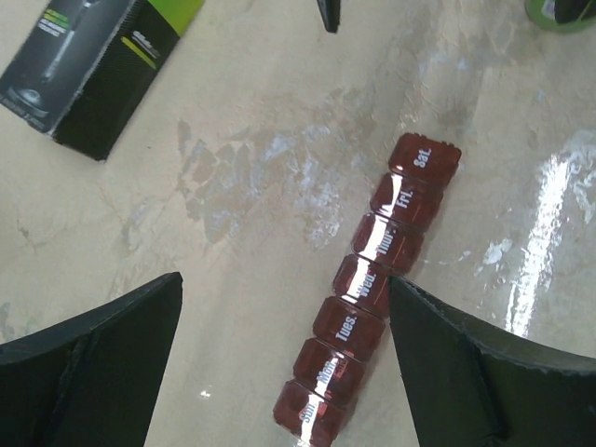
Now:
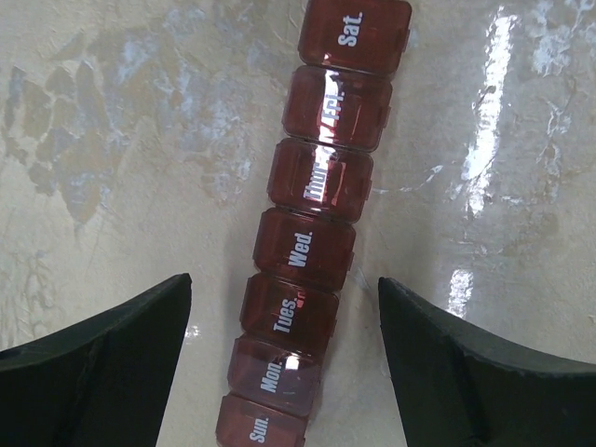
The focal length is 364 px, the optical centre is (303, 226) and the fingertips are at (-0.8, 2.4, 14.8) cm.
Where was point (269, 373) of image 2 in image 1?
[325, 369]
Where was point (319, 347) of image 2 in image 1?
[365, 356]
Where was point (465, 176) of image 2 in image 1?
[485, 261]
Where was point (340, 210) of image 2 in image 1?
[397, 264]
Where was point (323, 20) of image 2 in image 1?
[406, 149]
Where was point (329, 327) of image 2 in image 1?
[374, 343]
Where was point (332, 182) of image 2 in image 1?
[395, 245]
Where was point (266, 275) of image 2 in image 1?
[338, 297]
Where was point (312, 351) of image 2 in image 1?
[359, 357]
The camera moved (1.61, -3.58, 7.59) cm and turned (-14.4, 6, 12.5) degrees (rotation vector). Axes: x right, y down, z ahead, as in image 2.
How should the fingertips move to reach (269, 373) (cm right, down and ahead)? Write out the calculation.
Same point in image 1: (325, 369)
Lens distortion: small
Corrected for the turn = (325, 369) rotated by (14.4, -6, -12.5) degrees = (306, 268)
Parallax in y = 268 − 373 = -105 px
Pixels from centre = 268 − 226 = 42 px
Depth = (focal length × move down − pixels from centre × move ahead) ÷ parallax = (364 × (-3.58) − 42 × 7.59) ÷ (-105) = (-1303.12 − 318.78) ÷ (-105) = -1621.9 ÷ (-105) = 15.4 cm
Right of the camera = (x − centre x) × depth ÷ focal length = (269 − 303) × 15.4 ÷ 364 = -1.4 cm
Down from the camera = (y − centre y) × depth ÷ focal length = (373 − 226) × 15.4 ÷ 364 = 6.2 cm
From the fingertips = (right, down, depth) − fingertips = (-1.4, 6.2, 15.4) − (-0.8, 2.4, 14.8) = (-0.6, 3.8, 0.6) cm
Between the fingers? no
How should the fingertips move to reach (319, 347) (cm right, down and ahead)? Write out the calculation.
Same point in image 1: (365, 356)
Lens distortion: small
Corrected for the turn = (365, 356) rotated by (14.4, -6, -12.5) degrees = (340, 248)
Parallax in y = 248 − 347 = -99 px
Pixels from centre = 248 − 226 = 22 px
Depth = (focal length × move down − pixels from centre × move ahead) ÷ parallax = (364 × (-3.58) − 22 × 7.59) ÷ (-99) = (-1303.12 − 166.98) ÷ (-99) = -1470.1 ÷ (-99) = 14.8 cm
Right of the camera = (x − centre x) × depth ÷ focal length = (319 − 303) × 14.8 ÷ 364 = 0.7 cm
Down from the camera = (y − centre y) × depth ÷ focal length = (347 − 226) × 14.8 ÷ 364 = 4.9 cm
From the fingertips = (right, down, depth) − fingertips = (0.7, 4.9, 14.8) − (-0.8, 2.4, 14.8) = (1.5, 2.5, 0.0) cm
Between the fingers? maybe
